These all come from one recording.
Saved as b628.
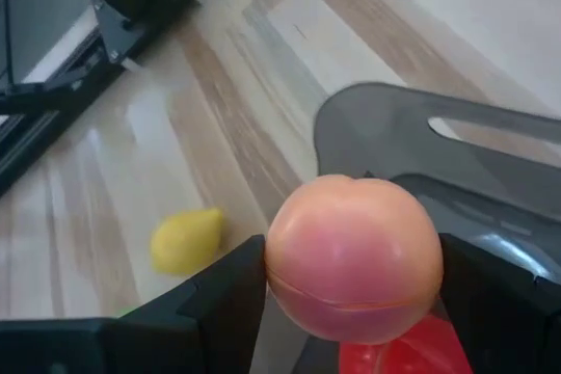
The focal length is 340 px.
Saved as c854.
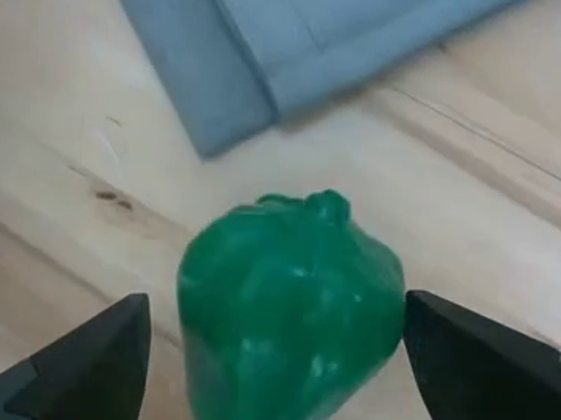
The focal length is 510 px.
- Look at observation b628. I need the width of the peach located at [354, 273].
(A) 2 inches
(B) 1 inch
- A
